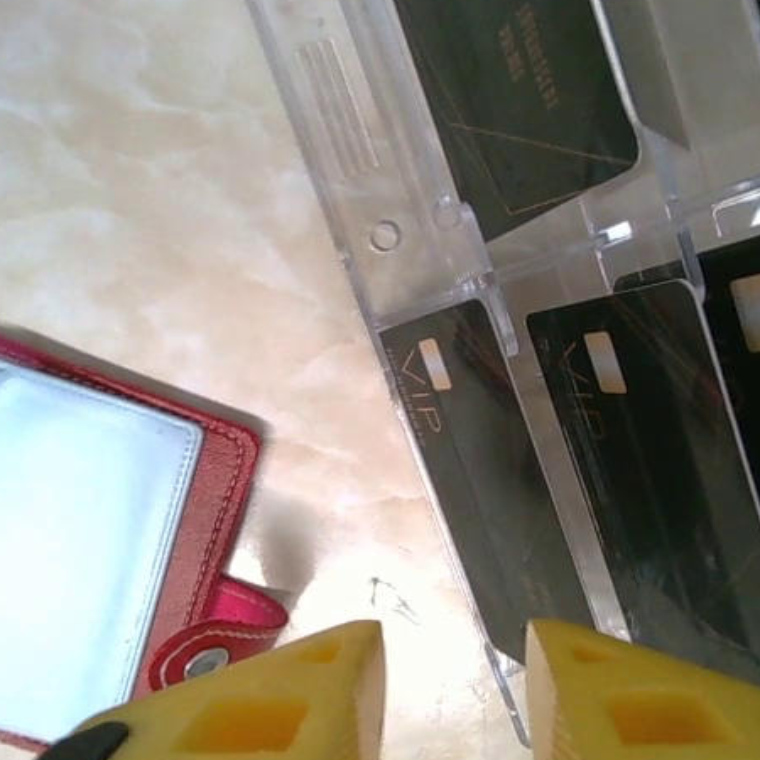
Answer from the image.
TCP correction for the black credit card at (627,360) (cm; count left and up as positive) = [-2.8, 3.1]
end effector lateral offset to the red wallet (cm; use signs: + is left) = 10.4
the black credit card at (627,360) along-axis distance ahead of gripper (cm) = 3.1
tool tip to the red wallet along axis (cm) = 7.8
